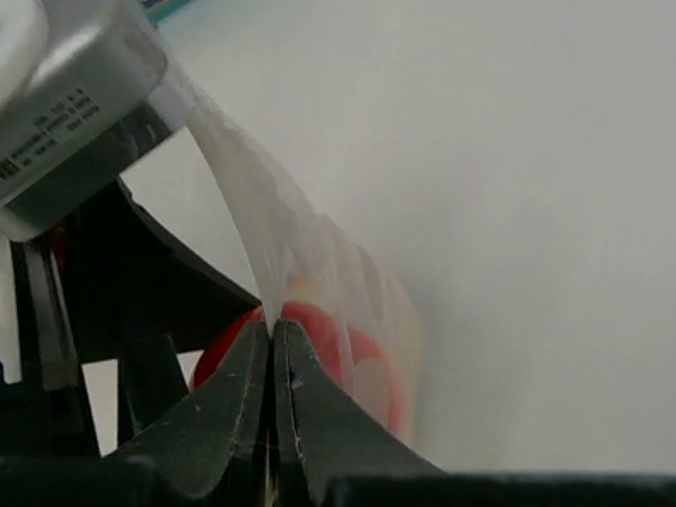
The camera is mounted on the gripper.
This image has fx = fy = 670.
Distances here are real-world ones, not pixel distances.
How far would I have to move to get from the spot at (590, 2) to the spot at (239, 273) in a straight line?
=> roughly 28.2 cm
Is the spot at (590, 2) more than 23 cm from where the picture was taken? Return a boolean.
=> true
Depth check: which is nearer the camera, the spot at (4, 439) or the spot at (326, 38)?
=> the spot at (4, 439)
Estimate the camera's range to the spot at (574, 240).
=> roughly 37.5 cm
